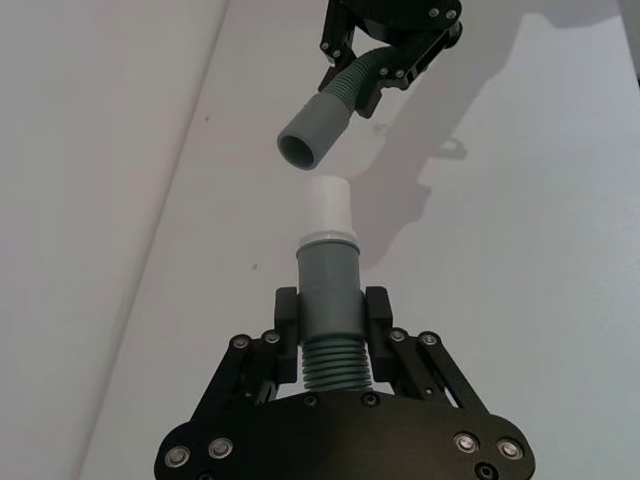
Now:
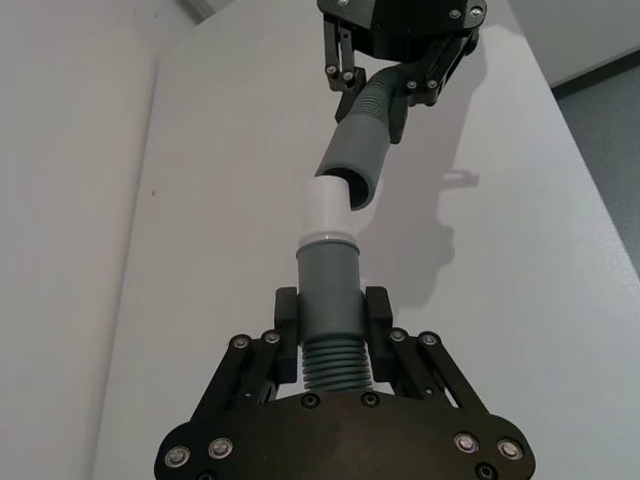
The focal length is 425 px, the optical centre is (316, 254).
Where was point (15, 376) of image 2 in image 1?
[68, 260]
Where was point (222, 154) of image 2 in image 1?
[282, 88]
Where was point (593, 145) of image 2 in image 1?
out of view
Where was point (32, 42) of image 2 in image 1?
out of view
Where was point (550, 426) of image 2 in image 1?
[558, 385]
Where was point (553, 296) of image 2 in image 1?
[590, 263]
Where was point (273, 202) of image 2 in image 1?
hidden
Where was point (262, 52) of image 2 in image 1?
out of view
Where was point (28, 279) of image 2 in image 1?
[89, 176]
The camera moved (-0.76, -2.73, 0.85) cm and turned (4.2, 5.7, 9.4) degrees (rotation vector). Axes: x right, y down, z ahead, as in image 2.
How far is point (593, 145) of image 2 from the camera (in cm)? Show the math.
Same point in image 1: out of view, so can't triangulate
Depth by eye ≈ 97.3 cm
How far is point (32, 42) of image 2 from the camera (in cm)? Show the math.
Same point in image 1: out of view, so can't triangulate
Depth by eye ≈ 42.8 cm
